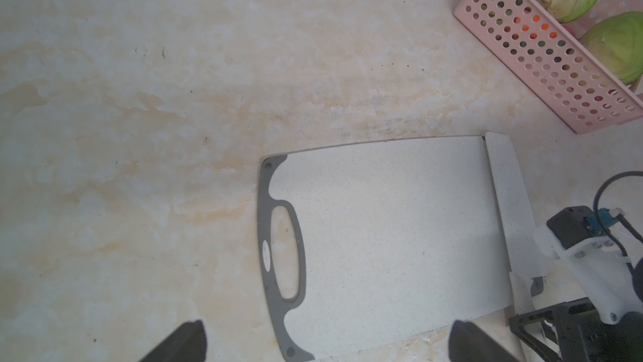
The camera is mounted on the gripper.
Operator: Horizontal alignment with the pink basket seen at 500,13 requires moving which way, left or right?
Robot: right
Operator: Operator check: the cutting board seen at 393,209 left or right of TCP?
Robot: right
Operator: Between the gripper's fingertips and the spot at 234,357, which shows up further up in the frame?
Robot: the gripper's fingertips
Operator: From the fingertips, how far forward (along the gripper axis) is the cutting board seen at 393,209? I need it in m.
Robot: approximately 0.192 m
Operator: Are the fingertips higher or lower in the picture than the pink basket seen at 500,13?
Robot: lower
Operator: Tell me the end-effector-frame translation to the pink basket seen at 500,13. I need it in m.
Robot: right by 0.249 m / up by 0.108 m / forward by 0.345 m
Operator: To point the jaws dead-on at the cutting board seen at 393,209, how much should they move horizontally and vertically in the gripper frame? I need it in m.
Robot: right by 0.090 m / down by 0.085 m
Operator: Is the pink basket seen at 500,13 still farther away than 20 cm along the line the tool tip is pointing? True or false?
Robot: true
